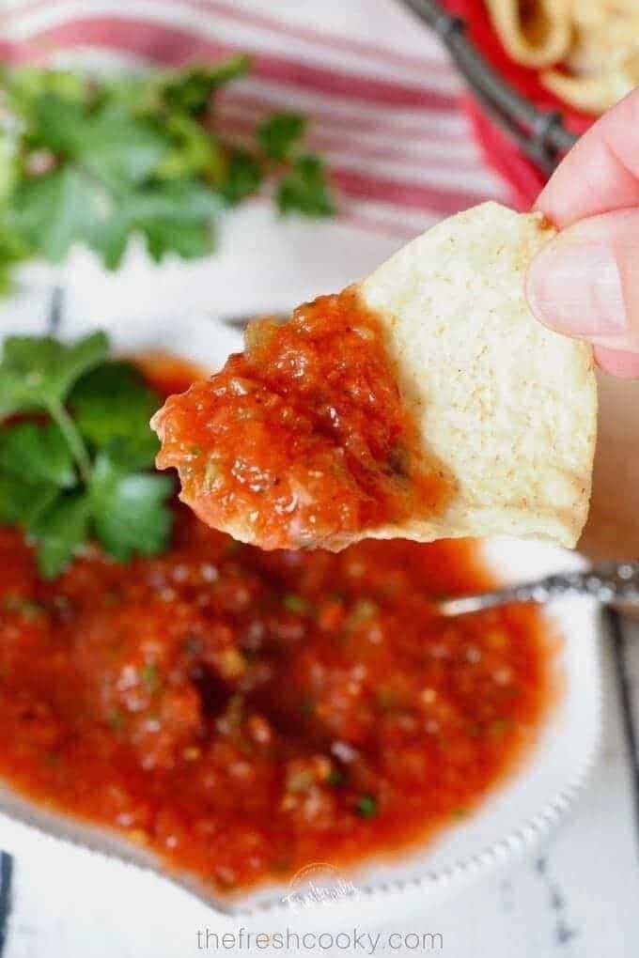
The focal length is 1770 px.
Query: To grasp the cilantro leaf at (x=130, y=510), what opening width is needed (centimeters)? Answer in JSON.
Result: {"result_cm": 2.4}
Query: Which of the tortilla chip at (x=408, y=398) or the cilantro leaf at (x=130, y=510) is the shorter distance from the camera? Answer in JSON.
Result: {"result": "tortilla chip"}
Query: How long is the tortilla chip at (x=408, y=398) please (centimeters)? Answer in JSON.
Result: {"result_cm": 6.6}
Query: Measure how far the cilantro leaf at (x=130, y=510) and the tortilla chip at (x=408, y=398) are from each other. (Unit: centimeters) Answer in JSON.
Result: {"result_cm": 11.2}
